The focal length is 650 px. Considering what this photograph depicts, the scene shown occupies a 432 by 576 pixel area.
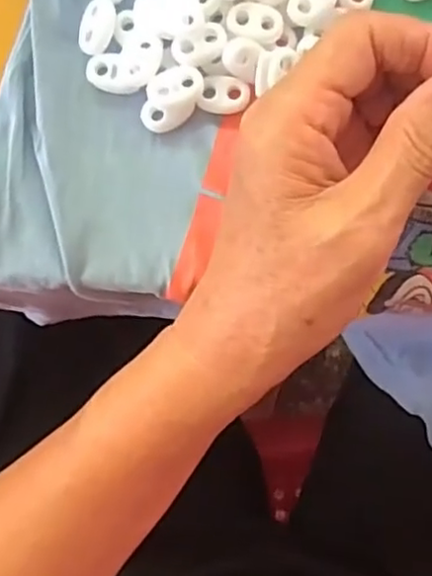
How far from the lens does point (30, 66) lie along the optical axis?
0.264 metres

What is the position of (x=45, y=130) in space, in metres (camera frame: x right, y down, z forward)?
(-0.068, -0.063, 0.262)

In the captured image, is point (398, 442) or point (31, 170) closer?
point (31, 170)

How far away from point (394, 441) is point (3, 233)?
265mm

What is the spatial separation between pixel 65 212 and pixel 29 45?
7.0 centimetres

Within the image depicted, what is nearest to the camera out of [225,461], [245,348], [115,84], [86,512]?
[245,348]

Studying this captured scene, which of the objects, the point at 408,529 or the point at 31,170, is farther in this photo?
the point at 408,529

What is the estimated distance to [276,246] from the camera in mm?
201

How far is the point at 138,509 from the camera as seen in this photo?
0.251 m

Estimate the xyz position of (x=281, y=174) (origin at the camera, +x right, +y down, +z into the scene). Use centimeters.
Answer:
(2.0, -3.5, 19.6)

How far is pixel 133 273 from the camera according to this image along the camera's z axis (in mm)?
266

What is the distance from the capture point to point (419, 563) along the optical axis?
1.236 feet

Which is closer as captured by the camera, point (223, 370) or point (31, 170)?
point (223, 370)

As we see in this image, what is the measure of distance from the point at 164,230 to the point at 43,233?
0.160ft

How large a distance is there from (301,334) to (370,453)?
0.232m

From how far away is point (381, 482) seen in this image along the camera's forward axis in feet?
1.315

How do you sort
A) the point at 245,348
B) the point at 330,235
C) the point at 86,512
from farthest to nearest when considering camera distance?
the point at 86,512
the point at 245,348
the point at 330,235

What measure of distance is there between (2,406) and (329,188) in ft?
0.848

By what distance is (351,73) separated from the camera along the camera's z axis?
0.197 metres

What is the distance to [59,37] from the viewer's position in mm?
264

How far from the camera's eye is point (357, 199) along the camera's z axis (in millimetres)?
194

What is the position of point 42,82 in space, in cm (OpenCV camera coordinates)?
(-7.0, -8.3, 26.2)

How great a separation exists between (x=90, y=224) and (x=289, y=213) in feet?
0.324
